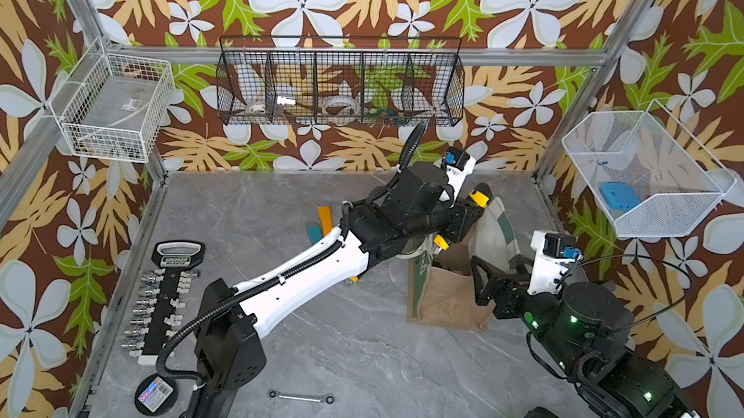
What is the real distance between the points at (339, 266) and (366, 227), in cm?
7.6
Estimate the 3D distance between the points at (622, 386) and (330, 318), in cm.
58.8
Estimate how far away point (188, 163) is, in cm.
124.1
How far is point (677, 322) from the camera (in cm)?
76.4
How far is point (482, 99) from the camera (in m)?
1.062
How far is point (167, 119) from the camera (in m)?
1.109
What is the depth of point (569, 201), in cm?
112.2
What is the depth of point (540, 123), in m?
1.126
